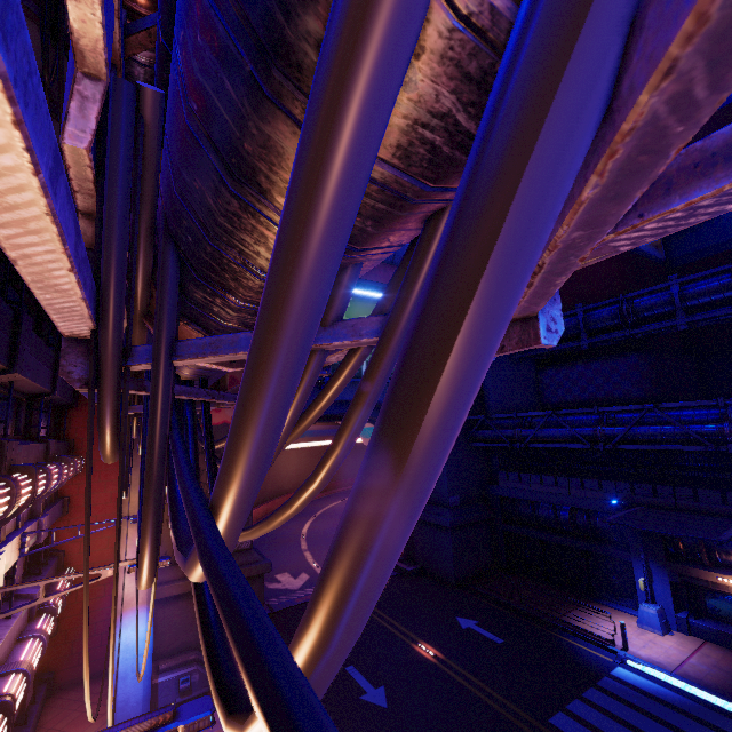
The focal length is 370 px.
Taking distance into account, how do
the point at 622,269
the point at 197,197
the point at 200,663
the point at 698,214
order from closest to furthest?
the point at 698,214, the point at 197,197, the point at 200,663, the point at 622,269

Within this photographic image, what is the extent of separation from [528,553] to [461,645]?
9.53 metres

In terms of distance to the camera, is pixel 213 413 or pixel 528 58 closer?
pixel 528 58

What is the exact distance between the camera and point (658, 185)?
1266 millimetres

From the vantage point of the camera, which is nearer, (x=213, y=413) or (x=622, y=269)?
(x=213, y=413)

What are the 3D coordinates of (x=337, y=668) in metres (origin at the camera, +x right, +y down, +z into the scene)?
(-0.10, 1.06, 1.28)

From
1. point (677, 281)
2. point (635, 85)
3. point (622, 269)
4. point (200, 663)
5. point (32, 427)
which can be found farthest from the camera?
point (622, 269)

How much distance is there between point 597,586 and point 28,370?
2747 cm

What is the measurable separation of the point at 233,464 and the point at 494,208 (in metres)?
1.26

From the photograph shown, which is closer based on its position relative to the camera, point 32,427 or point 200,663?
point 32,427

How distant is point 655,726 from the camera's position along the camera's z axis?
1226cm

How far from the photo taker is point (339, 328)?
2016 millimetres

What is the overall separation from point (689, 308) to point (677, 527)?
1196cm

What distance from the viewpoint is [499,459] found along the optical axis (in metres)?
26.3

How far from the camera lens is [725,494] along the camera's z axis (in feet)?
53.0

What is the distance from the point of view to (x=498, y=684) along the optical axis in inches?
574

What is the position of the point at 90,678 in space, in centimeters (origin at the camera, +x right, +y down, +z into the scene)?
(-1180, 1342, 1570)

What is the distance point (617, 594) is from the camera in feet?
65.2

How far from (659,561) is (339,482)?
169 feet

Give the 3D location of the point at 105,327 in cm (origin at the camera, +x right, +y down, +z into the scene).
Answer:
(-157, -23, 221)

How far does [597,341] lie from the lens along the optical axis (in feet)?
75.2

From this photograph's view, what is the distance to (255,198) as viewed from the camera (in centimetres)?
146

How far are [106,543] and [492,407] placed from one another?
24.7 meters
